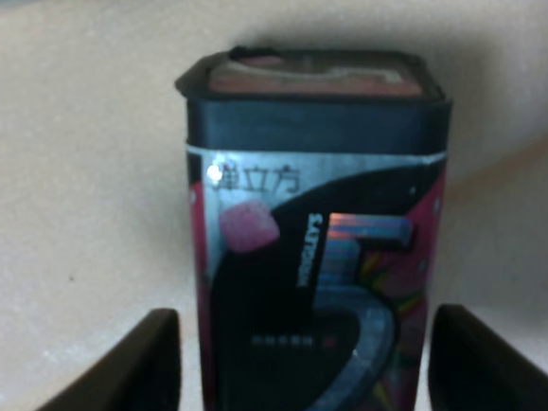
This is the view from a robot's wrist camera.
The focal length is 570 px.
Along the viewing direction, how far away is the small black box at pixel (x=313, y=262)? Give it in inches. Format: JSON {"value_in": 3.9}
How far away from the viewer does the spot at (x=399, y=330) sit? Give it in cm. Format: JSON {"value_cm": 10.2}
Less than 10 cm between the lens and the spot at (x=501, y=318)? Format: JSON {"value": false}
